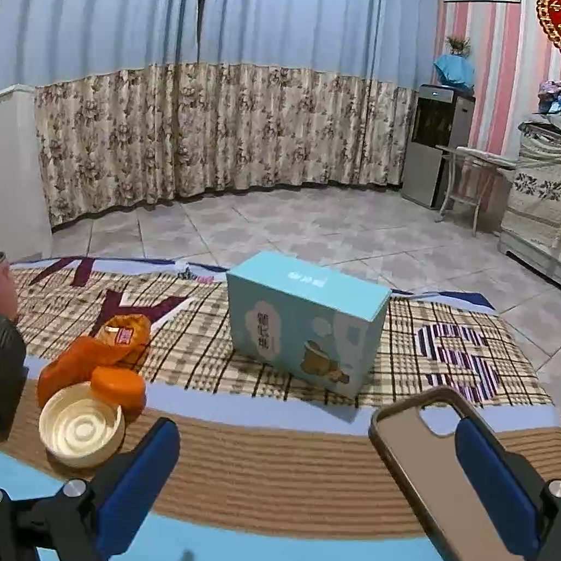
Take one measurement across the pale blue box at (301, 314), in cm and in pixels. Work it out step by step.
Real size ≈ 8.2 cm
Endpoints: (282, 371), (318, 266)
Size in pixels = √((318 - 282)² + (371 - 266)²) = 111 px
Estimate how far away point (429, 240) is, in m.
1.901
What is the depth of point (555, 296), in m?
1.525
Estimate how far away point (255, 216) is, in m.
1.921
